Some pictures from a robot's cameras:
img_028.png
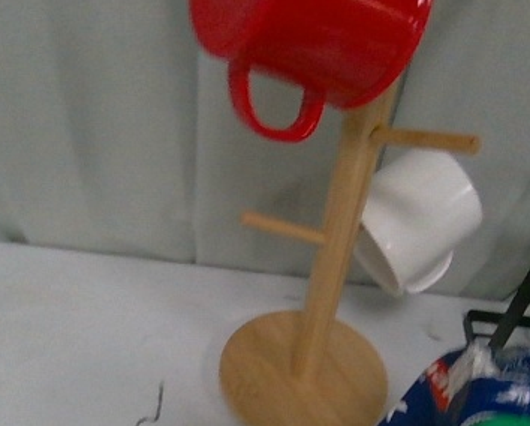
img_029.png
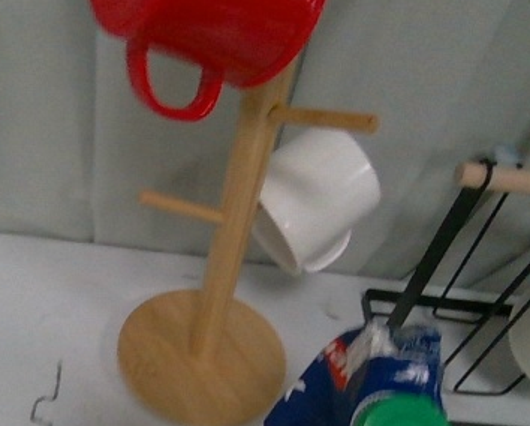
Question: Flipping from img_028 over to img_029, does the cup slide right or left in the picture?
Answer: left

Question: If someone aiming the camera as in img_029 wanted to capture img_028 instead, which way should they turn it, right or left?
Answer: left

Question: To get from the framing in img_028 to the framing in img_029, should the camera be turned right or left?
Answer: right

